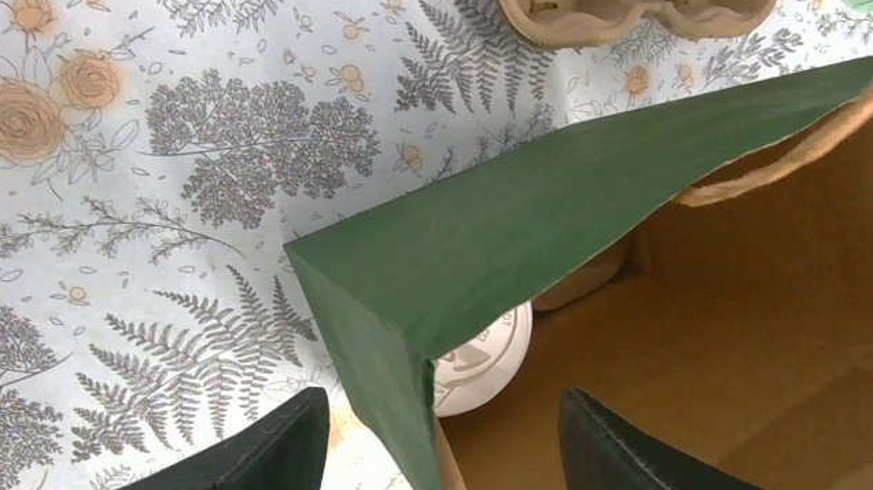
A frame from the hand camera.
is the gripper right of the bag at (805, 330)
no
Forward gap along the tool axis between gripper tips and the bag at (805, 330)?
roughly 8.8 cm
